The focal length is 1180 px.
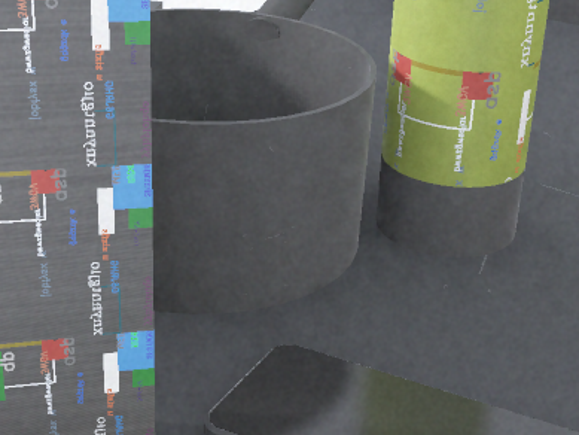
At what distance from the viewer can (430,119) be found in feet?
1.890

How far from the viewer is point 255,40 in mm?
652

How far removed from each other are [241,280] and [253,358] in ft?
0.140

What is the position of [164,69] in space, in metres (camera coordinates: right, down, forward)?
(-0.069, -0.082, 0.658)

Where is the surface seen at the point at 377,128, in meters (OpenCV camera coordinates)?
(0.057, -0.057, 0.759)

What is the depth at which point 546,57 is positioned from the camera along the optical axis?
0.908 meters

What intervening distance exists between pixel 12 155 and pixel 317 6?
68.1 cm

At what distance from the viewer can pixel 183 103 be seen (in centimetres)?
67.0

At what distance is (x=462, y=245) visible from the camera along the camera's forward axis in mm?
601

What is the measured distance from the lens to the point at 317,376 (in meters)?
0.488

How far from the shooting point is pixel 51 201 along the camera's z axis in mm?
358

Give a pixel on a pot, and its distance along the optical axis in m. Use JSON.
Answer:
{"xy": [258, 178], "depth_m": 0.517}

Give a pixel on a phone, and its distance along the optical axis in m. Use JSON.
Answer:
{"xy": [401, 416], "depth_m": 0.464}

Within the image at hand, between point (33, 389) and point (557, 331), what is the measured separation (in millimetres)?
261

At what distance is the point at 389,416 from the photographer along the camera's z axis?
46.4 centimetres
